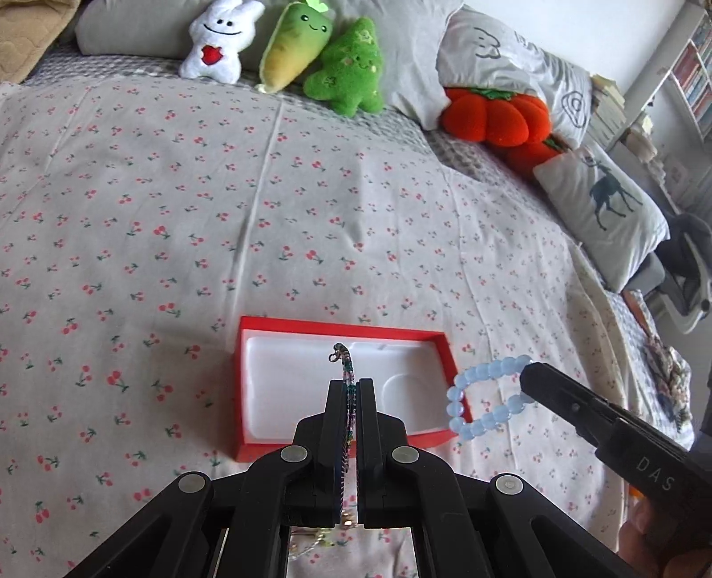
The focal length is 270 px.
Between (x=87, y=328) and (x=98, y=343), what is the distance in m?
0.018

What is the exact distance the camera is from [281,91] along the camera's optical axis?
1.739 feet

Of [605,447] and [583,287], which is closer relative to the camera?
[605,447]

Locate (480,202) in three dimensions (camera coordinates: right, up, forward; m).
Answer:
(0.227, 0.174, 0.542)

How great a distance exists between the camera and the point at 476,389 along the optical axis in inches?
13.13

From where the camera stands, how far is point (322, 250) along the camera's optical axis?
13.42 inches

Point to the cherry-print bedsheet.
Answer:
(179, 212)

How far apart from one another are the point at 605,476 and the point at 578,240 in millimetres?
595

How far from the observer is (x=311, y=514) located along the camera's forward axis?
6.2 centimetres

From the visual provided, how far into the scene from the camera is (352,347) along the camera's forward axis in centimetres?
26.2

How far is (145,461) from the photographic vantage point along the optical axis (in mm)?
170

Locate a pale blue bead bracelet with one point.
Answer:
(488, 397)

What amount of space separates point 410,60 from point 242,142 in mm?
478

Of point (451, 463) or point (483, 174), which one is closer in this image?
point (451, 463)

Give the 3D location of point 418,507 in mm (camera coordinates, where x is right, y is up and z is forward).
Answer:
(14, -47, 61)

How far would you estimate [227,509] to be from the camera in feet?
0.197

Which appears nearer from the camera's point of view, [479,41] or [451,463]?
[451,463]

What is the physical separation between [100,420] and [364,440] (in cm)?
21.0

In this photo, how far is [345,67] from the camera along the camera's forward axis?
49.6 cm

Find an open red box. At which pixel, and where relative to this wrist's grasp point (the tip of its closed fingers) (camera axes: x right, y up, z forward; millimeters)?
(342,331), offset (-10, 9, 125)
